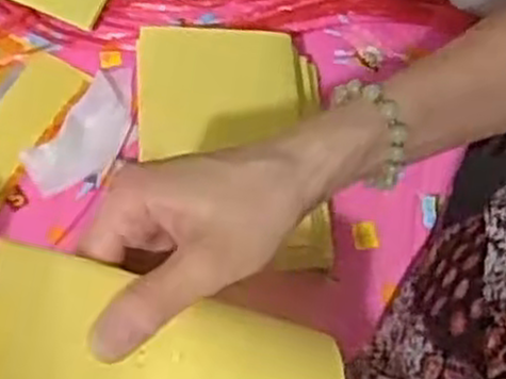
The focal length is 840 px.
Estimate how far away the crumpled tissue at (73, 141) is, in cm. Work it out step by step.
Edge pixels: (132, 75), (32, 187)
Physical size ~ 12.2 cm
Size in pixels = sqrt((132 - 32)**2 + (187 - 75)**2) = 150 px
Distance from the camera = focal length * physical size / size in pixels = 840 * 12.2 / 150 = 68.3 cm
